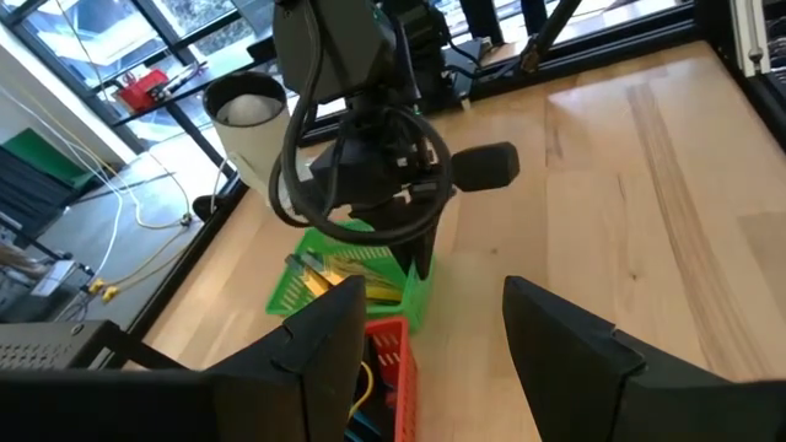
Which way — right or left — should the gripper move to line up with the red basket at (388,333)?
=> left
Is the green basket at (290,298) farther from the gripper's fingertips than 15 cm, taking the shortest straight path?
=> yes
